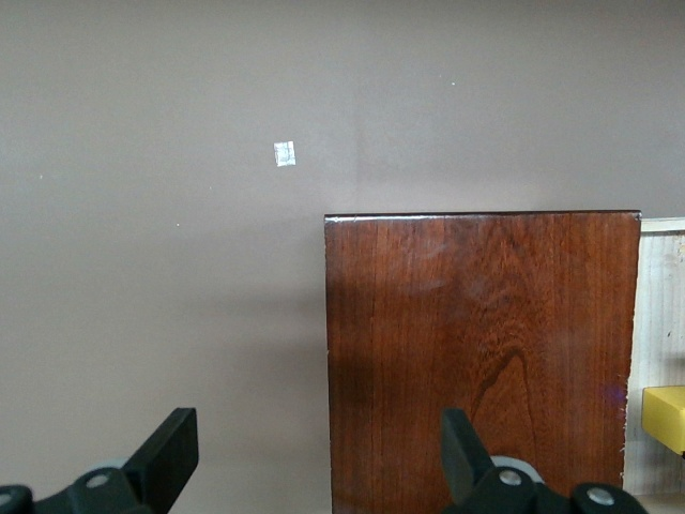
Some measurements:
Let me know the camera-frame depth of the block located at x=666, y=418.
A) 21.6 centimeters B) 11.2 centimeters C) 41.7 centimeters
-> C
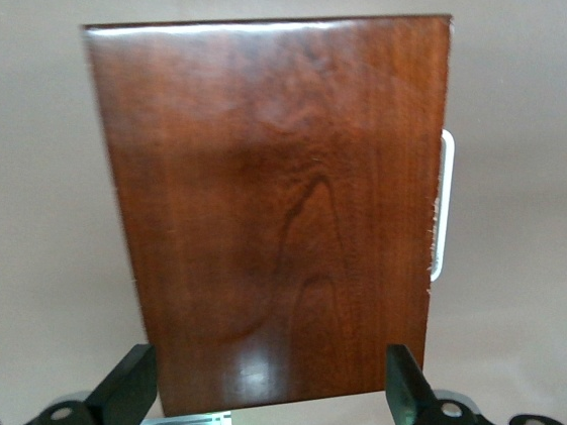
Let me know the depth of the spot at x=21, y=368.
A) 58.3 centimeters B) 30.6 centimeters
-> A
